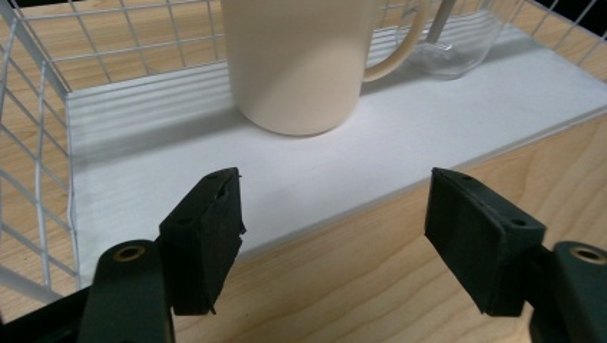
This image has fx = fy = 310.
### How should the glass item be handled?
Grip it gently and avoid knocking it against the wire.

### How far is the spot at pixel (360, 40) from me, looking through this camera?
159 mm

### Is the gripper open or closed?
It's open.

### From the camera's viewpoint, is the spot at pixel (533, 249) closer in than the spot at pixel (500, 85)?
Yes

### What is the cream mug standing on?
A white liner in the wire rack.

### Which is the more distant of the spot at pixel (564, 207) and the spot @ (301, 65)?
The spot at pixel (564, 207)

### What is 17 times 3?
51

